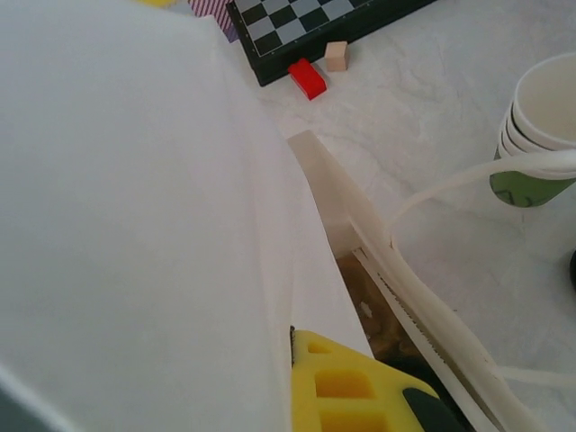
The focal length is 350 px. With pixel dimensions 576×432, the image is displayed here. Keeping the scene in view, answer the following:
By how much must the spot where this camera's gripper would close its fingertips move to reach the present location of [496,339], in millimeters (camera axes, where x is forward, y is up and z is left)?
(265, -90, -216)

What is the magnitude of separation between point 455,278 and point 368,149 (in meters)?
0.198

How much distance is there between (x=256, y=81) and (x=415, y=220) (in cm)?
34.8

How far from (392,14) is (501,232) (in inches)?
14.60

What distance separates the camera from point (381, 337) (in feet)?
1.176

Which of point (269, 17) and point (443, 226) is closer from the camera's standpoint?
point (443, 226)

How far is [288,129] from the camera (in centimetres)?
53.2

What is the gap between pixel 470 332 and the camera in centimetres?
35.4

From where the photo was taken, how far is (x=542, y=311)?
0.355m

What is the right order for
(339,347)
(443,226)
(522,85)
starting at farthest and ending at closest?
(443,226) → (522,85) → (339,347)

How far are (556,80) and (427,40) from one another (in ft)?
0.886

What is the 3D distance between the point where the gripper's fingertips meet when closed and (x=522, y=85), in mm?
310

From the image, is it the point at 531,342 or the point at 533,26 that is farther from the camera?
the point at 533,26

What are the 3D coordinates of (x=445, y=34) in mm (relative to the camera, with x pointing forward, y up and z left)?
(516, 269, -237)

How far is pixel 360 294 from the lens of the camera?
400 millimetres

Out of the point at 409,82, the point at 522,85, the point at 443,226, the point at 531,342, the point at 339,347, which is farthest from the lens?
the point at 409,82

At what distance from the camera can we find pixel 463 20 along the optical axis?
1.692 ft

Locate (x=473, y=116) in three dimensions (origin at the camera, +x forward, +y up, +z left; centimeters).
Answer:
(45.4, 13.0, -24.6)

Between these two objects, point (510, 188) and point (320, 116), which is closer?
point (510, 188)

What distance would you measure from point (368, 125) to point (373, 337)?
0.285m

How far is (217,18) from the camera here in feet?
2.144

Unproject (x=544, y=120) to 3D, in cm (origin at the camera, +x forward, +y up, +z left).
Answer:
(28.1, 7.8, -21.0)

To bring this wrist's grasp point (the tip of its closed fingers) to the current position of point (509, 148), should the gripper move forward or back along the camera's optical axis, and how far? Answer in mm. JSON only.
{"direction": "forward", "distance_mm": 218}

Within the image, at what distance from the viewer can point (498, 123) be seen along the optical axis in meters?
0.442

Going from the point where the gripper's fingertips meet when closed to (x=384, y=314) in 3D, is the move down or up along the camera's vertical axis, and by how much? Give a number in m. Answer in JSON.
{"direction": "down", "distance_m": 0.067}

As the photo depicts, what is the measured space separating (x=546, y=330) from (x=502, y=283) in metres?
0.057

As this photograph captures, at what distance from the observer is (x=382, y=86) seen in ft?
1.682
